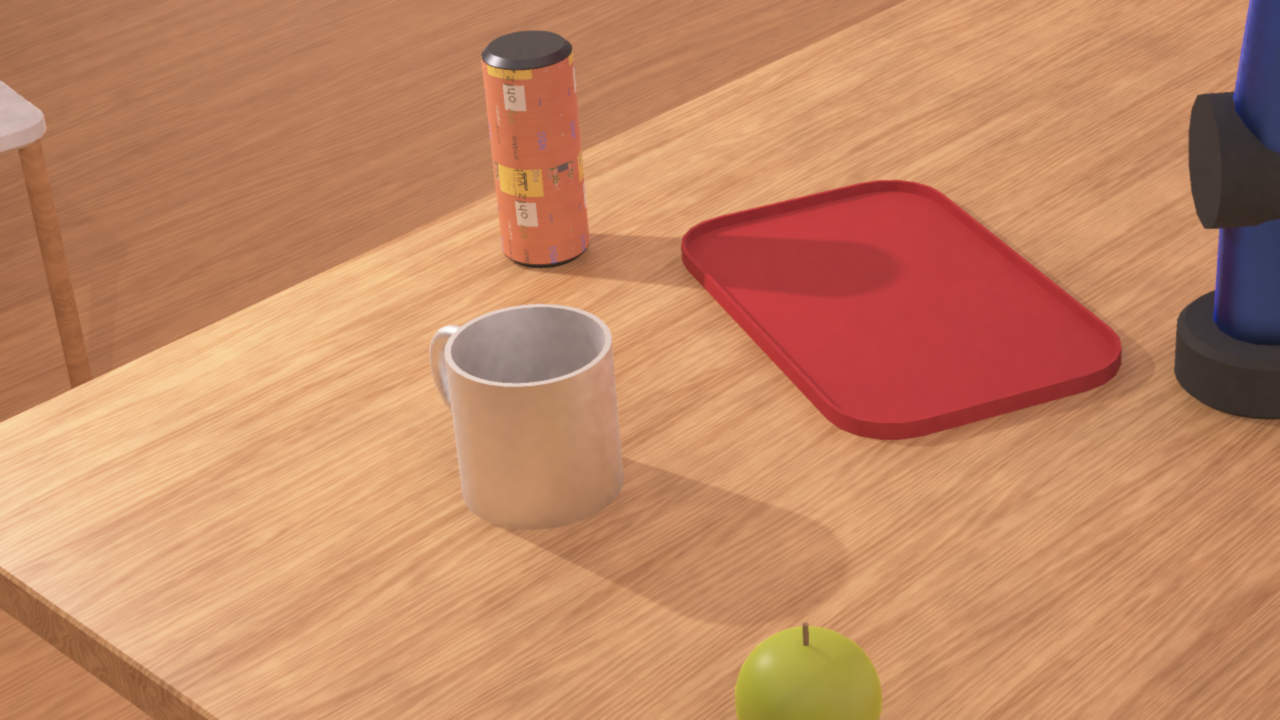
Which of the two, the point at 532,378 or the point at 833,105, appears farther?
the point at 833,105

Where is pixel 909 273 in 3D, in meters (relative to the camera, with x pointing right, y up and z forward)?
(0.156, 0.050, 1.304)

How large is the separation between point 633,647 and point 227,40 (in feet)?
10.831

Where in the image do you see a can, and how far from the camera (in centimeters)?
[536,148], 130.5 centimeters

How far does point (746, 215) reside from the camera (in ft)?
4.511

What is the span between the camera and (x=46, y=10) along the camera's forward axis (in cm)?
435.5

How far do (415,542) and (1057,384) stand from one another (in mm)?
344

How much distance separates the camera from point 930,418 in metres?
1.151

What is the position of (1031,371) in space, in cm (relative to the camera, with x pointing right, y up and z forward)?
(20.8, -0.6, 119.8)

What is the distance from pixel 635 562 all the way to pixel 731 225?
35.4 cm

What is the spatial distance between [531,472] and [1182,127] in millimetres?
587

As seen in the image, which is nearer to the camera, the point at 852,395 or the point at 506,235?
the point at 852,395

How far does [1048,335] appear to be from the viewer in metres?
1.230

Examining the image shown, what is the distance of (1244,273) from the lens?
3.702 feet

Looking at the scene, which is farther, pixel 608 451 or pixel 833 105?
pixel 833 105

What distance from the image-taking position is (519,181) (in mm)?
1317

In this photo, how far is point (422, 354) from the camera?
126.6 centimetres

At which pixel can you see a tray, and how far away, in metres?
(898, 309), 1.267 metres

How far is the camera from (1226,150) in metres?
1.084
